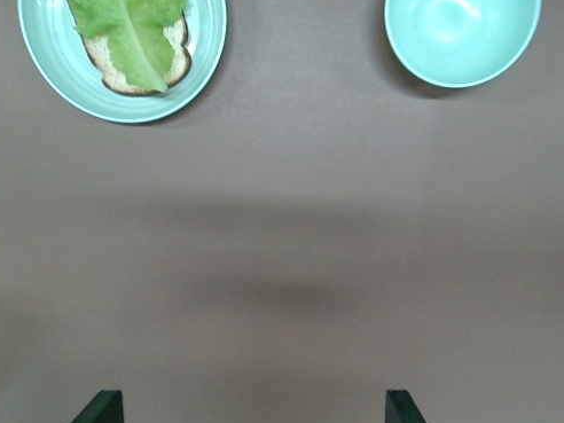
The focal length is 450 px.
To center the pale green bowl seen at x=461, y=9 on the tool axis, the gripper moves 0.181 metres to the right and 0.252 metres up.
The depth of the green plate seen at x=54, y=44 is 0.437 metres.
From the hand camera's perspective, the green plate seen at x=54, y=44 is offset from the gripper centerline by 0.224 metres up.
